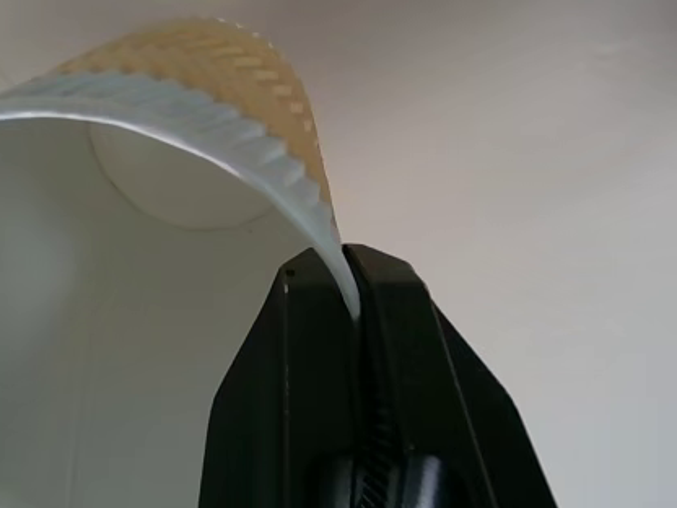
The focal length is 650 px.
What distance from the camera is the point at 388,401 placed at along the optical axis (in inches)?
2.56

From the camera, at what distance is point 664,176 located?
255 millimetres

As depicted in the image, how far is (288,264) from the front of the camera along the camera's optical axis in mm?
83

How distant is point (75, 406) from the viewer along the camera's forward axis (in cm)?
11.5

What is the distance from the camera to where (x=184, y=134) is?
6.8 centimetres

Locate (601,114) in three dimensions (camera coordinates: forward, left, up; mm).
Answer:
(251, -99, 53)

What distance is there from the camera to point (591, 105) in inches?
9.87

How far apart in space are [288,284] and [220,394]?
1.6cm

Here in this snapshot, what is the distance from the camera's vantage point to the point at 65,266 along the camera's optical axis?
0.14m

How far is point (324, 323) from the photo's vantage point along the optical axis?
0.07 meters

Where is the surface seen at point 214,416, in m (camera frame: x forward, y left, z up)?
(0.066, 0.013, -0.017)

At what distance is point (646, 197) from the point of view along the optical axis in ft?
0.85

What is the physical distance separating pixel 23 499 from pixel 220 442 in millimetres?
51

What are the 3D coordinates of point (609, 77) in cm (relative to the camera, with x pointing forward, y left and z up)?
(24.5, -10.0, 6.6)
